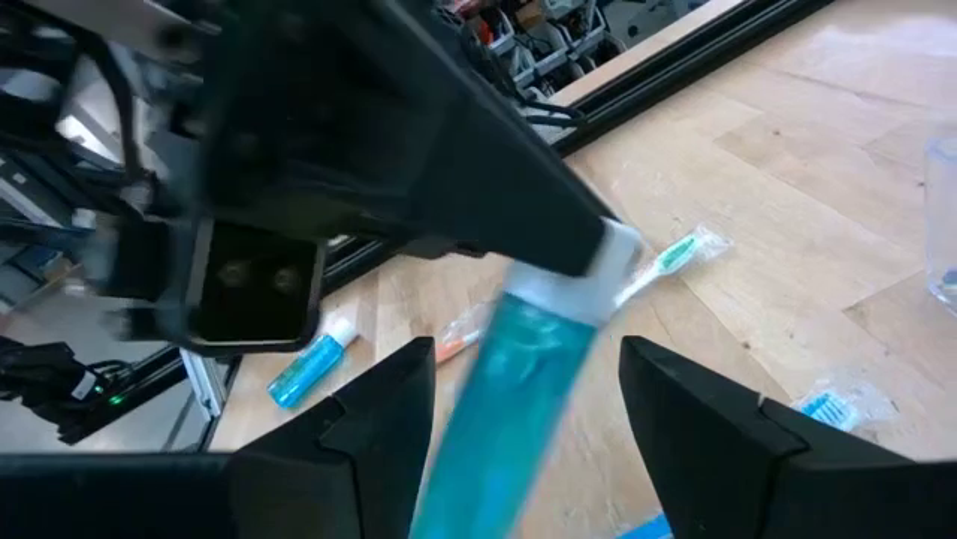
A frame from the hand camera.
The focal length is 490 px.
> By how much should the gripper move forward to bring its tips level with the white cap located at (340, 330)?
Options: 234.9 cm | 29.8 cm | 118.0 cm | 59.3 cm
29.8 cm
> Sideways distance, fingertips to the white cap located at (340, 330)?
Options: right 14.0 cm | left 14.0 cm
left 14.0 cm
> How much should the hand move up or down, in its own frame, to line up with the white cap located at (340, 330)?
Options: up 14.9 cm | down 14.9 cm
down 14.9 cm
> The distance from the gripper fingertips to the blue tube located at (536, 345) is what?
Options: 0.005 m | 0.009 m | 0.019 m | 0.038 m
0.019 m
